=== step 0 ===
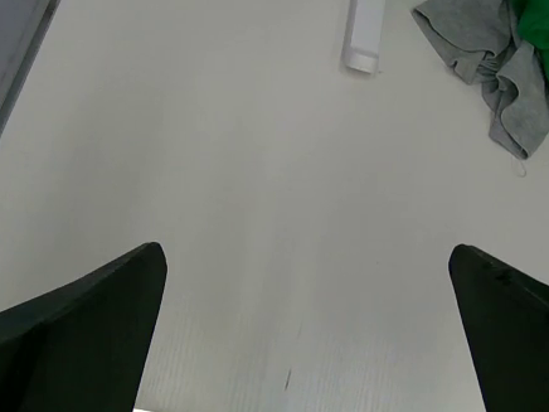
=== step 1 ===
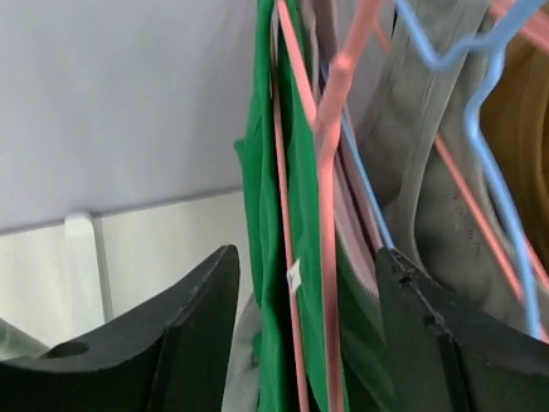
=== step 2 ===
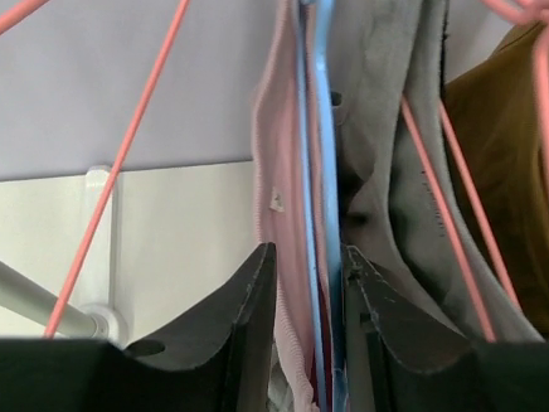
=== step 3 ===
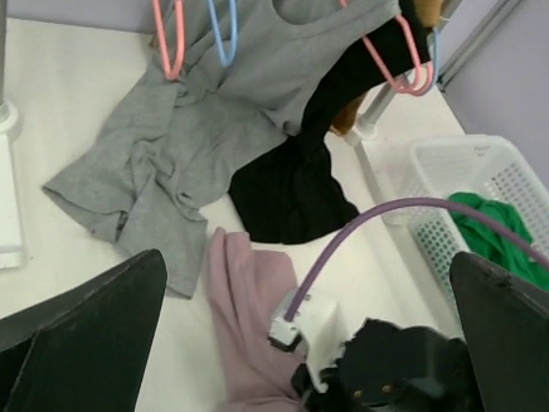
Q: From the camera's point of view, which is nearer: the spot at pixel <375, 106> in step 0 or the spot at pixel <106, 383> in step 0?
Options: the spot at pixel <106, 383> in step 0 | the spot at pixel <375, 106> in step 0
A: the spot at pixel <106, 383> in step 0
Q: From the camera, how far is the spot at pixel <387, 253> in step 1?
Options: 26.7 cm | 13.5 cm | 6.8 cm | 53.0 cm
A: 13.5 cm
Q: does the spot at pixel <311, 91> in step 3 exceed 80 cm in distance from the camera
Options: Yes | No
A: No
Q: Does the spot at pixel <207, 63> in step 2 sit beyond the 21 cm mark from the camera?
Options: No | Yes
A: Yes
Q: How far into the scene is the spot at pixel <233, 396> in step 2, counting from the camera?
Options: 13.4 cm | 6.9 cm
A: 6.9 cm
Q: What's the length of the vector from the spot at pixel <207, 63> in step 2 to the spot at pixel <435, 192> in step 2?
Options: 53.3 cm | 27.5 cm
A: 27.5 cm
